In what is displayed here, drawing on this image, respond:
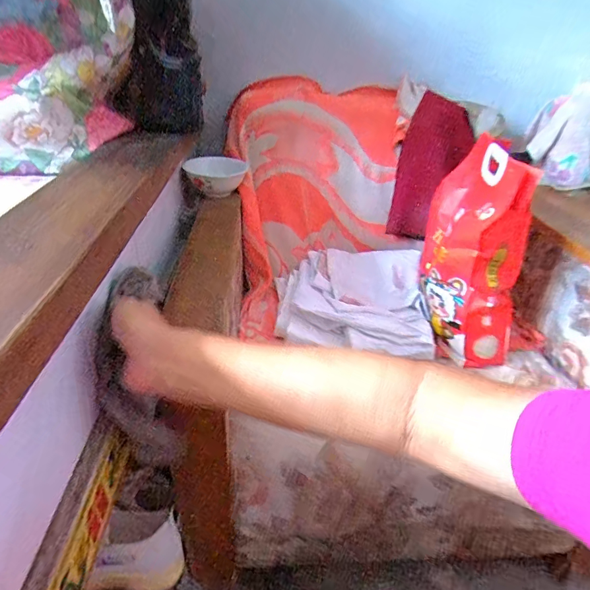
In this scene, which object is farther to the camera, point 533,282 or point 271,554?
point 533,282

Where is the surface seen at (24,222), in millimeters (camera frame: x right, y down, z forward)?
(-258, -70, 401)

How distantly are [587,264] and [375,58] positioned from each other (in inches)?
24.36

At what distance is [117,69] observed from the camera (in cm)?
66.9

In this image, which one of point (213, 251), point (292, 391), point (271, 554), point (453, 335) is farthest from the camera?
point (213, 251)

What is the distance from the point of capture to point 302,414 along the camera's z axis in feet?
1.190

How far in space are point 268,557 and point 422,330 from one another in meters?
0.472

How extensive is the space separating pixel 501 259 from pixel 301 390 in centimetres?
47.9

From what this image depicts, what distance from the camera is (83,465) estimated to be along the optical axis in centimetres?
40.3

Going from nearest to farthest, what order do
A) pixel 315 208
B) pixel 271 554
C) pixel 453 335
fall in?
pixel 271 554 < pixel 453 335 < pixel 315 208

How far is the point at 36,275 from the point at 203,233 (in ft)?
1.763

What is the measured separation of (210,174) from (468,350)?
61.4 centimetres

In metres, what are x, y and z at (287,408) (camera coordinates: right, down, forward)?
(-0.007, 0.099, 0.364)

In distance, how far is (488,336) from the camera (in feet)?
2.481

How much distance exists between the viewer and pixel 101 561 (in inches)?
22.44

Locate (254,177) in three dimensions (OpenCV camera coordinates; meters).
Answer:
(-0.090, -0.261, 0.936)

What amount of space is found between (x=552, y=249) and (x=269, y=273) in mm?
557

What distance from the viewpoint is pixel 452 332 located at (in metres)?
0.778

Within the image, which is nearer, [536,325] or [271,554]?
[271,554]

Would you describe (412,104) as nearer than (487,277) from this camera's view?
No

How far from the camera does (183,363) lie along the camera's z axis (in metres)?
0.371

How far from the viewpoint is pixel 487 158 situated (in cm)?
70.0

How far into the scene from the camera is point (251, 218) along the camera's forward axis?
0.927 m
